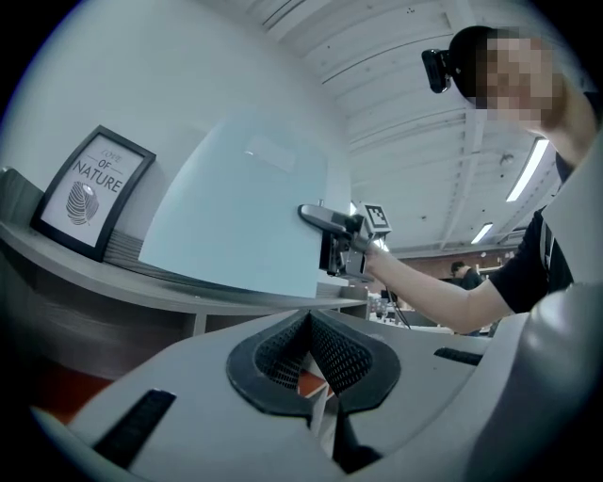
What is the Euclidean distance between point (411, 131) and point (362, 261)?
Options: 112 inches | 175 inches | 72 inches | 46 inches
72 inches
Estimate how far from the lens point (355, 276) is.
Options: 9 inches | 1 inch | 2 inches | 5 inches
9 inches
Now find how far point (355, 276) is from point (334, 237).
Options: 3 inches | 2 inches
3 inches
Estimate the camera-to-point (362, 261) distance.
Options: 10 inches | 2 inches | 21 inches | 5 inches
10 inches
